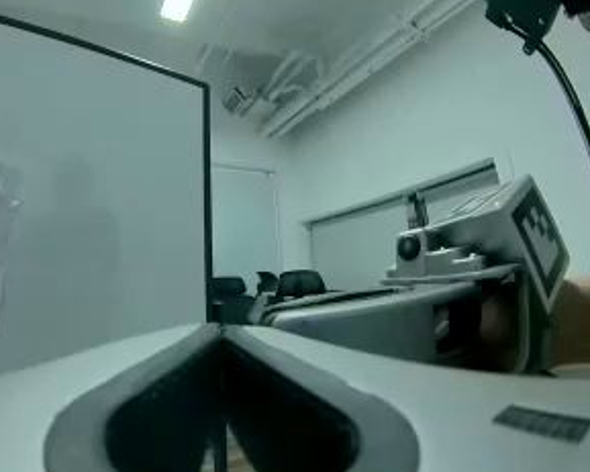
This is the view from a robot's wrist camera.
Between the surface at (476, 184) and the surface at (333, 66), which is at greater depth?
surface at (333, 66)
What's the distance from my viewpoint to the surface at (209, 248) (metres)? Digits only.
0.64
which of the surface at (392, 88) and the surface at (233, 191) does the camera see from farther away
surface at (233, 191)
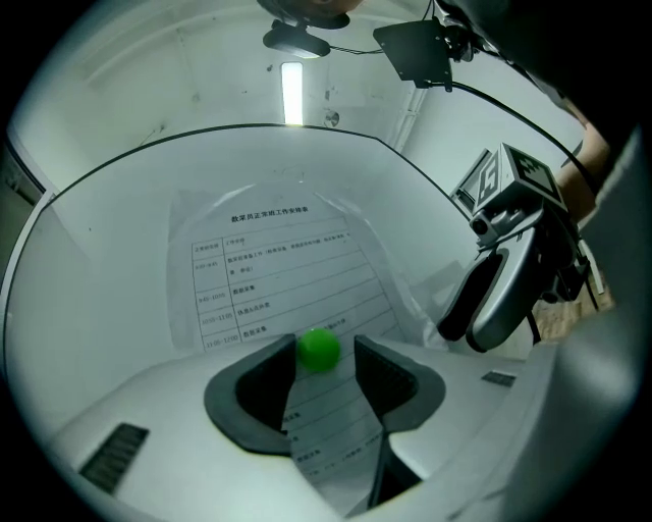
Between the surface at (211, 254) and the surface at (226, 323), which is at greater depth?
surface at (211, 254)
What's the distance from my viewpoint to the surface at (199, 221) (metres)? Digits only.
0.12
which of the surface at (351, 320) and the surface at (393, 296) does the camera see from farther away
surface at (393, 296)
